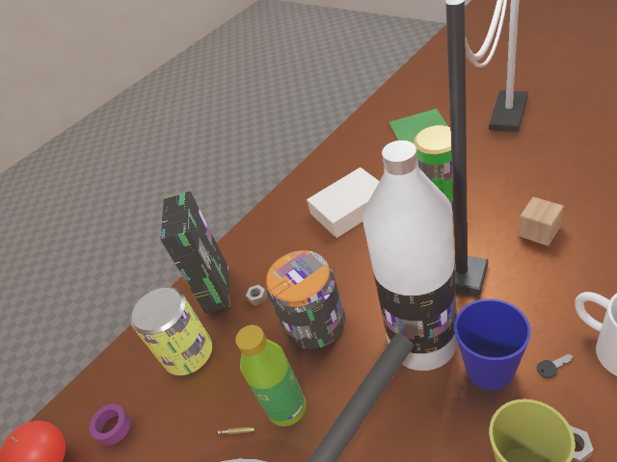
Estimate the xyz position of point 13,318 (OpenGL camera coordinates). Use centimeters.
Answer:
(-122.1, -36.2, -221.7)

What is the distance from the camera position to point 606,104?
3.071ft

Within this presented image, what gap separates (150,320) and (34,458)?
8.07 inches

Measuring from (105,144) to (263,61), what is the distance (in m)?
1.082

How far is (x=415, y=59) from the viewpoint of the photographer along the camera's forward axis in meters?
1.179

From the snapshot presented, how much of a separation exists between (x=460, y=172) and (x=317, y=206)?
0.990 ft

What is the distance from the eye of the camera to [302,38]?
3.424 metres

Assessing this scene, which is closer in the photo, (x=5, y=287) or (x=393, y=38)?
(x=5, y=287)

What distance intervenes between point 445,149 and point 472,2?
73.4 centimetres

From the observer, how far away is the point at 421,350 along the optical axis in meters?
0.631

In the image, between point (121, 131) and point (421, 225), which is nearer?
point (421, 225)

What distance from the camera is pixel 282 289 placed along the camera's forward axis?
0.659m

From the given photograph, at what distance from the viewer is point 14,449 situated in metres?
0.634

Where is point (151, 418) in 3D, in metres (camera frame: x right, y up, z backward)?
(-0.205, -0.245, -0.700)

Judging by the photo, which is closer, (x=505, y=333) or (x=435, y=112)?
(x=505, y=333)

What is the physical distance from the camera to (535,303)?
0.694 metres

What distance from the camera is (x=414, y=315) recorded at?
58.0cm
